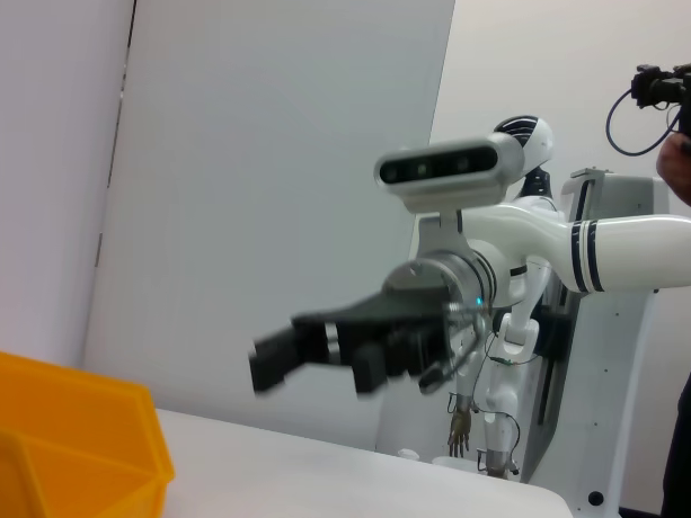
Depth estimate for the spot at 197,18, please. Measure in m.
approx. 0.870 m
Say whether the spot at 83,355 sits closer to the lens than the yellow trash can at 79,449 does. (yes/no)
no
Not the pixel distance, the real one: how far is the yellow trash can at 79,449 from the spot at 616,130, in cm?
approx. 254.3 cm
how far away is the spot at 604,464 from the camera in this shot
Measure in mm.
approx. 2053 mm
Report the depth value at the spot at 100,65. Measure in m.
approx. 0.823 m
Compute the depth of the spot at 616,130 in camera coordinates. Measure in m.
approx. 2.658 m
